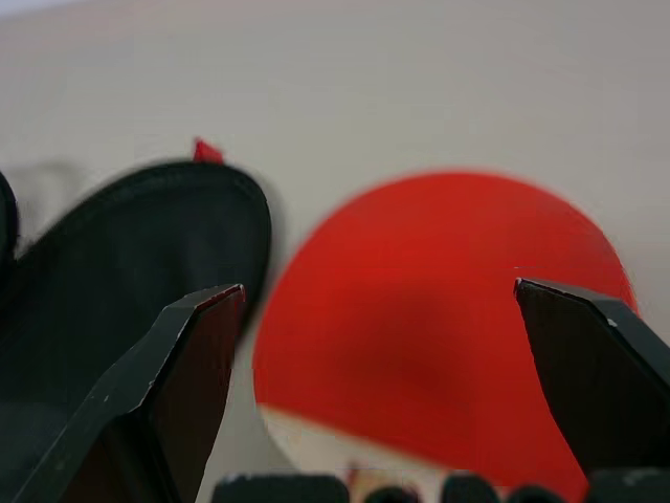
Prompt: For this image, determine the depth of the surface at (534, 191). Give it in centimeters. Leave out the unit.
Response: 17.7

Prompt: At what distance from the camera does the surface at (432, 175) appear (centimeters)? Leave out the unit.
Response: 19.9

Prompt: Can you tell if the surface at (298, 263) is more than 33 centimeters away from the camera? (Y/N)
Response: N

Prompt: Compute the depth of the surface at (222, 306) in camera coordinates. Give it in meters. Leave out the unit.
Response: 0.088

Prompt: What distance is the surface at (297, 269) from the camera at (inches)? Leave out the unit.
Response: 7.5

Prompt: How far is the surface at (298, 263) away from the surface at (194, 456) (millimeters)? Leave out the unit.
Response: 128

